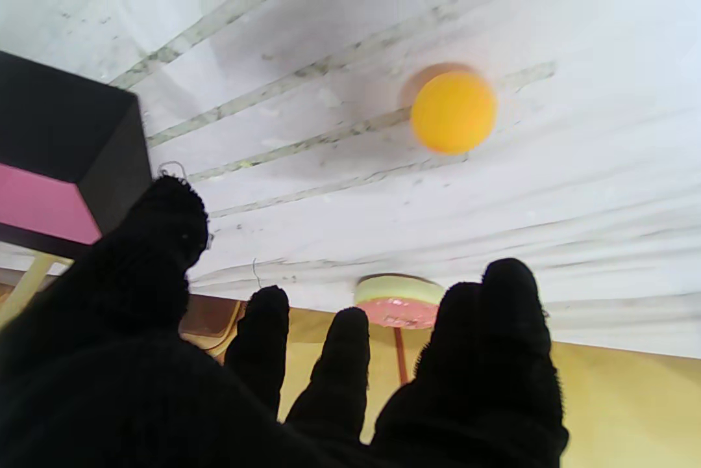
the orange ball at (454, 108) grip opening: 38 millimeters
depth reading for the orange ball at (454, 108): 165 millimeters
